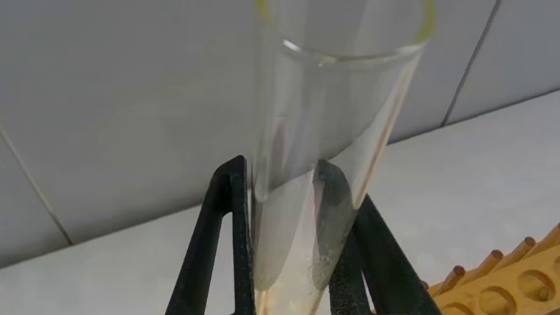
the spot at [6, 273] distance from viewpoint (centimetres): 37.6
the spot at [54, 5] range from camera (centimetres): 25.9
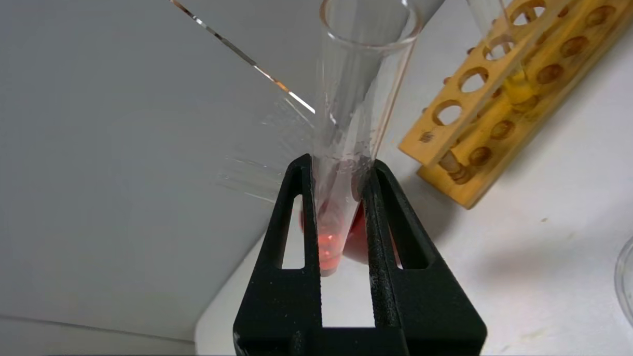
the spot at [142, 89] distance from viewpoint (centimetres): 34.7
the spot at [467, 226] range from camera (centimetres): 29.5
